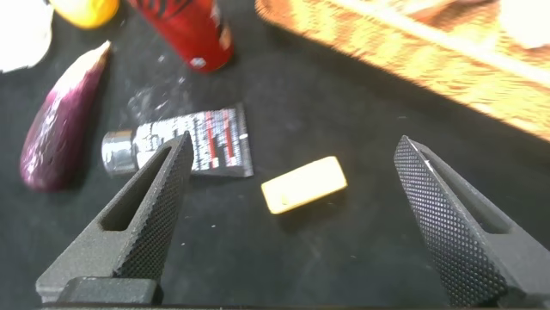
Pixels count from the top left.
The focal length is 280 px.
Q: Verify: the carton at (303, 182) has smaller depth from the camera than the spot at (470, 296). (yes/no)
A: No.
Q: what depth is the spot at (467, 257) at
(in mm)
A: 79 millimetres.
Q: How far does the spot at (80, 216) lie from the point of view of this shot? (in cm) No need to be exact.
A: 29 centimetres.
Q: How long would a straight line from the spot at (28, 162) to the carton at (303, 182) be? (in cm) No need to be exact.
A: 27 centimetres.
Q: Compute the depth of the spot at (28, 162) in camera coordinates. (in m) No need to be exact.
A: 0.27 metres.
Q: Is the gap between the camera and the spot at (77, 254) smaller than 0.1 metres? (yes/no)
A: Yes.
